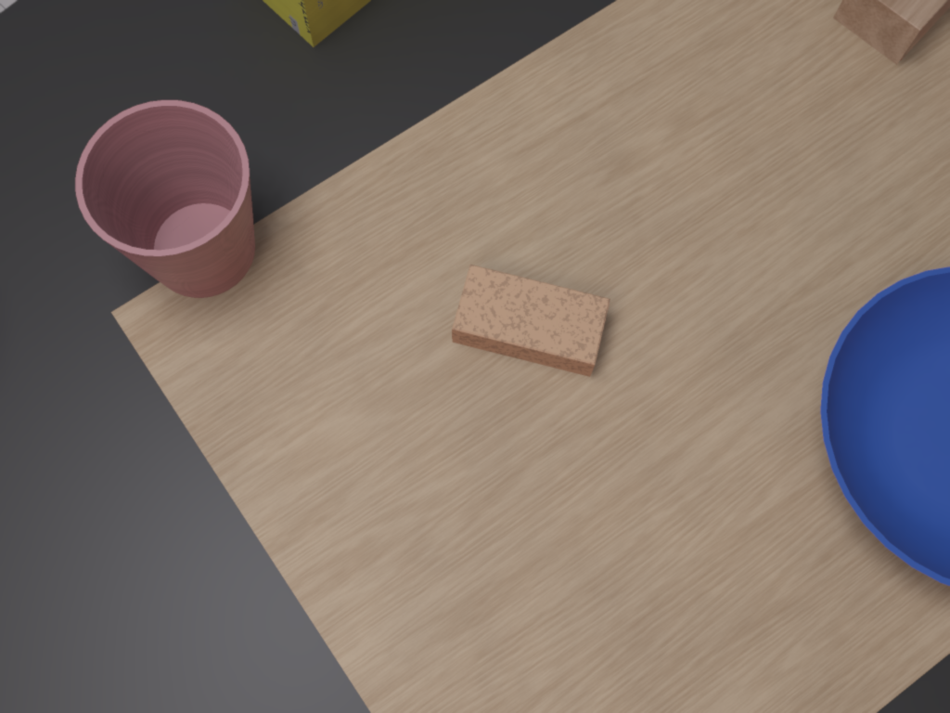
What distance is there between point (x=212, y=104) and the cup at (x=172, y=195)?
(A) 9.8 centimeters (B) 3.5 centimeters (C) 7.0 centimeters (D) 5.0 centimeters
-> (C) 7.0 centimeters
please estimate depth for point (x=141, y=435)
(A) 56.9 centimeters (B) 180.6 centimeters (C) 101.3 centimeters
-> (A) 56.9 centimeters
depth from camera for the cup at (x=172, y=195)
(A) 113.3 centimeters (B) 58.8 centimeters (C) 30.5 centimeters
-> (B) 58.8 centimeters
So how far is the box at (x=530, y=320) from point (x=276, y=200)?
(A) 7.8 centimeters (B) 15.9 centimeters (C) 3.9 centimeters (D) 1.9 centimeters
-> (B) 15.9 centimeters
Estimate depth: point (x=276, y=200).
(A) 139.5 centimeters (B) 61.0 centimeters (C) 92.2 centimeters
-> (B) 61.0 centimeters
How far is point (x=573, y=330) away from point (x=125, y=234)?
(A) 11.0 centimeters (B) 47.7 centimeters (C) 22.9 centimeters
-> (C) 22.9 centimeters
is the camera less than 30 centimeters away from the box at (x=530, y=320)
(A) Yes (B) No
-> (B) No
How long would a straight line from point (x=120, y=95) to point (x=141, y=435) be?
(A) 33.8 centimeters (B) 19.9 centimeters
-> (B) 19.9 centimeters
